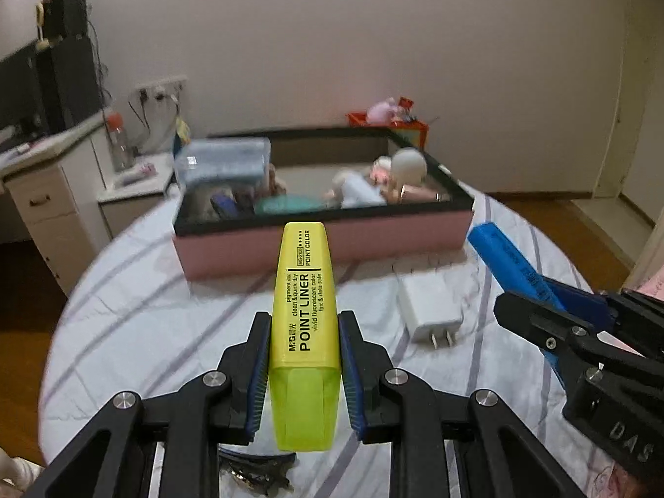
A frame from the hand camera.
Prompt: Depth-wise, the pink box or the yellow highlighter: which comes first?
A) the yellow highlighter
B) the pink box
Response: A) the yellow highlighter

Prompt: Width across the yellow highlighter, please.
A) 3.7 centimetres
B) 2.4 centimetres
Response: B) 2.4 centimetres

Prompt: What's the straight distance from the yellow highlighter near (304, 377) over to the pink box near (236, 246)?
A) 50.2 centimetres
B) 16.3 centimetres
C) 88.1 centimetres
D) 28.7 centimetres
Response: B) 16.3 centimetres

